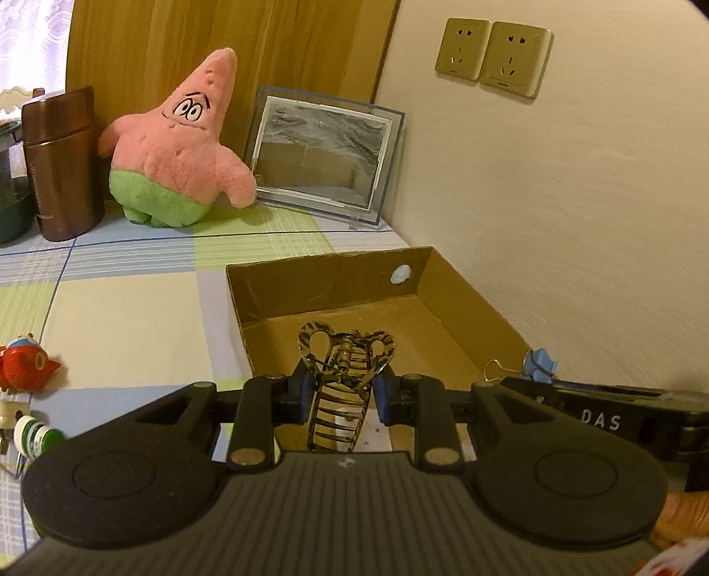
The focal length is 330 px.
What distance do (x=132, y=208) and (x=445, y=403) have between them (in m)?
0.435

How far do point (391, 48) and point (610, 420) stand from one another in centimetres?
57.0

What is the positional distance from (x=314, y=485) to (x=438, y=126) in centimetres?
44.0

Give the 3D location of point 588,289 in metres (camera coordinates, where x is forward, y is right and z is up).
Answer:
(0.243, 0.222, -0.008)

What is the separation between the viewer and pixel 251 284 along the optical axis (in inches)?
10.47

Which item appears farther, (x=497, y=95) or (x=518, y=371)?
(x=497, y=95)

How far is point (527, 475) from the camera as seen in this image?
0.161 feet

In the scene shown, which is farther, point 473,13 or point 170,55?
point 170,55

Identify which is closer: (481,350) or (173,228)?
(481,350)

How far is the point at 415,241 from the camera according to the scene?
468 millimetres

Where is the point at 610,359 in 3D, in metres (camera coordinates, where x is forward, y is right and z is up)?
(0.221, 0.239, -0.070)

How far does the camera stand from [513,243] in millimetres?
319

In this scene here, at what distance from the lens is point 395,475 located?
5.5cm

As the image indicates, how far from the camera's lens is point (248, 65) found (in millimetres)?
394

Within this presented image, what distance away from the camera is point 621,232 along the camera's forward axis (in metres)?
0.207

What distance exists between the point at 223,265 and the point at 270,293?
0.337 feet

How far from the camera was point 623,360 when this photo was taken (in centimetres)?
20.9
